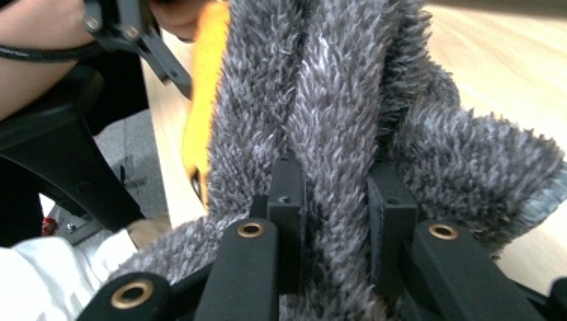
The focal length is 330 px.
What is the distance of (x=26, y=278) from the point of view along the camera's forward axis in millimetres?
303

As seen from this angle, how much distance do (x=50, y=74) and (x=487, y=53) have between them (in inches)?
15.17

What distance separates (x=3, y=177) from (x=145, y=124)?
2.127 feet

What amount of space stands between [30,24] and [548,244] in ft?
1.252

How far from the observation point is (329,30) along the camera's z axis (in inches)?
3.15

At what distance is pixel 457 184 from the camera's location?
0.085 meters

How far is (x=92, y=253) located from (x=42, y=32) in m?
0.220

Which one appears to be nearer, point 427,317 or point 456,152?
point 427,317

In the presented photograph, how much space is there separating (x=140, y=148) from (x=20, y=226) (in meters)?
0.564

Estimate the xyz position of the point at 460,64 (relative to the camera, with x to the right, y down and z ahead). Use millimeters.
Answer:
(129, -70, 231)

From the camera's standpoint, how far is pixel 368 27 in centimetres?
7.7

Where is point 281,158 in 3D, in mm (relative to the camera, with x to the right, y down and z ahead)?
(-1, 0, 92)

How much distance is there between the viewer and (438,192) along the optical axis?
0.087 m

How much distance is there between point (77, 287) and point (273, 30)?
0.314 m

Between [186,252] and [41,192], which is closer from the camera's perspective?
[186,252]

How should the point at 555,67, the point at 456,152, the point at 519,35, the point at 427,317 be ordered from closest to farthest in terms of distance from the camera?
the point at 427,317 → the point at 456,152 → the point at 555,67 → the point at 519,35

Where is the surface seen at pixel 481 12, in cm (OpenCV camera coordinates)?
(16.0, -12.0, 25.5)

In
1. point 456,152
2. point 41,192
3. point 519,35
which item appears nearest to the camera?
point 456,152

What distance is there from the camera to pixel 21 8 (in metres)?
0.267

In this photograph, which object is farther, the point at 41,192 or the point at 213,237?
the point at 41,192

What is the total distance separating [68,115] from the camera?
0.348 metres

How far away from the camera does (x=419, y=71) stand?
8.7 cm

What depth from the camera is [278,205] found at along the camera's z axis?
73mm
